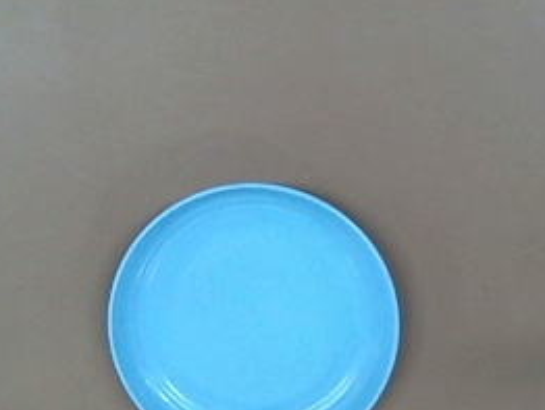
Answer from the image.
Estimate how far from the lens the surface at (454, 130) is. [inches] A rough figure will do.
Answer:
21 inches.
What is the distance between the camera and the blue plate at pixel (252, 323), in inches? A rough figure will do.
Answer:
22 inches.
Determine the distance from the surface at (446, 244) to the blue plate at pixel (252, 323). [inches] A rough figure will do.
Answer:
6 inches.
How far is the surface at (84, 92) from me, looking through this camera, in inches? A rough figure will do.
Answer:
22 inches.
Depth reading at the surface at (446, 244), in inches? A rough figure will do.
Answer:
22 inches.
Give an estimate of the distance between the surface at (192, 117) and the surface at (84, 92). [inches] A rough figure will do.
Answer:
3 inches.
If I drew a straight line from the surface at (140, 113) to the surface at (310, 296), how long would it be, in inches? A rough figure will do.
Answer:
7 inches.
